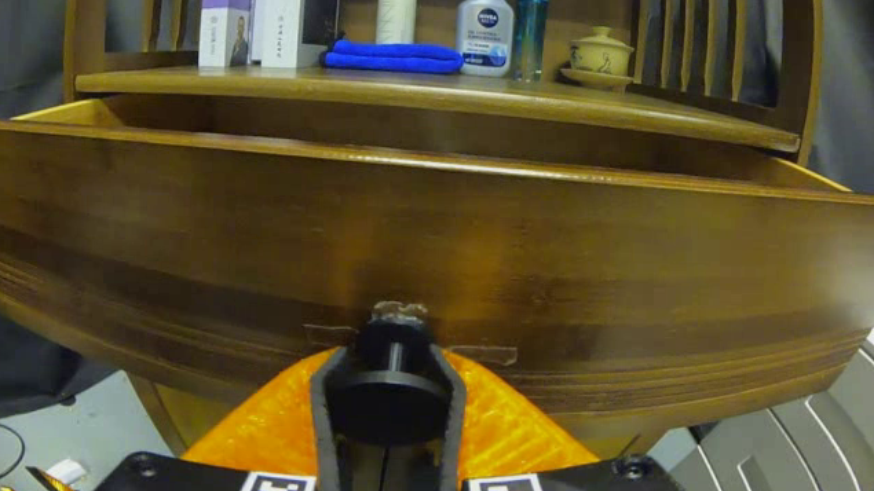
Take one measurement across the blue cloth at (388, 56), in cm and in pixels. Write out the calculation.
Real size ~ 13.1 cm
Endpoints: (328, 53), (461, 60)
Size in the image = sqrt((461 - 328)**2 + (60 - 53)**2) = 133 px
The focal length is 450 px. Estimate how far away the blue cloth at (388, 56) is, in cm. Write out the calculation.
Depth = focal length * real size / size in the image = 450 * 13.1 / 133 = 44.3 cm
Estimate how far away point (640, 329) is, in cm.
14.4
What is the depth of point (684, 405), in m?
0.155
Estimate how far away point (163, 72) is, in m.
0.310
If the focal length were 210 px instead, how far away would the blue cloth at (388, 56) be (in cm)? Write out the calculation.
Depth = focal length * real size / size in the image = 210 * 13.1 / 133 = 20.7 cm
